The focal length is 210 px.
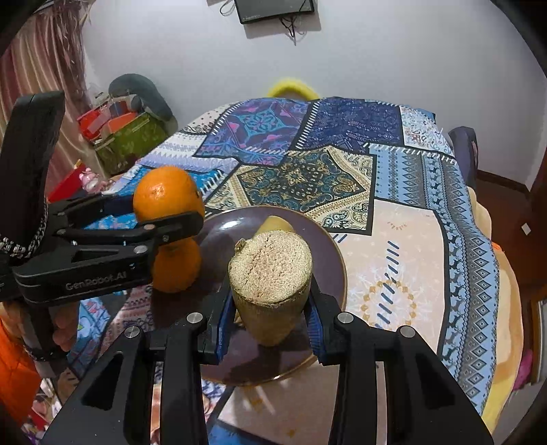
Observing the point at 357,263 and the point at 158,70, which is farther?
the point at 158,70

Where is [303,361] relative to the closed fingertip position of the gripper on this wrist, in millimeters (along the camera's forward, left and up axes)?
(2, -25, -62)

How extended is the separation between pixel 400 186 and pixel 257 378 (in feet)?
0.995

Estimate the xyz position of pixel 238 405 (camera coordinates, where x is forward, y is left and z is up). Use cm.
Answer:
(12.6, 2.3, -14.5)

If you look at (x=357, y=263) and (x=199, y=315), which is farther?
(x=357, y=263)

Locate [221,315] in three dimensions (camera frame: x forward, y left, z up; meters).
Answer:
(0.081, 0.019, -0.037)

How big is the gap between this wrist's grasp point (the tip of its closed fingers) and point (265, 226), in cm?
8.7

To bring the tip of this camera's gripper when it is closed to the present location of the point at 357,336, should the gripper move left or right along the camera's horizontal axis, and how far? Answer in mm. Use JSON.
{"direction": "right", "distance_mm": 31}

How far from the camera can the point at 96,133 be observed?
3.399 ft

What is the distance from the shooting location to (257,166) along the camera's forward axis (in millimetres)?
364

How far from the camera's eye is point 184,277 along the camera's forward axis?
18.4cm

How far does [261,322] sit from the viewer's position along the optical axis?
93 millimetres

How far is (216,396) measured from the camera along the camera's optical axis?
0.132m

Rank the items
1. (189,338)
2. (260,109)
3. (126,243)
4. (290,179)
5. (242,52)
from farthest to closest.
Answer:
(242,52) > (260,109) > (290,179) > (126,243) > (189,338)

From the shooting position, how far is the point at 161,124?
134.6 centimetres

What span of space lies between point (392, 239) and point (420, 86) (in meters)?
1.186

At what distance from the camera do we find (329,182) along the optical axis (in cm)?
29.6

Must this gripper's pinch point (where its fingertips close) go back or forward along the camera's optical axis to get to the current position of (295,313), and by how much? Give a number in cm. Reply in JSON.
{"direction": "back", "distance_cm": 3.9}

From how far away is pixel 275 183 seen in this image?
1.034 ft

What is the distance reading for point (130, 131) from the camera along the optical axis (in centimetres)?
111.5

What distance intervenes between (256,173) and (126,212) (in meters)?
0.233

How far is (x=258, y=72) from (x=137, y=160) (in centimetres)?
84.6

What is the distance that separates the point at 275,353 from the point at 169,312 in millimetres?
111

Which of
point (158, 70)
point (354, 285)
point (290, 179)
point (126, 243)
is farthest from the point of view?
point (158, 70)

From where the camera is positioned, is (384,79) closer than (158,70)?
Yes

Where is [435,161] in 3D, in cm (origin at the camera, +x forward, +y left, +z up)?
(26.2, -28.6, 11.1)

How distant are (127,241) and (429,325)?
239mm
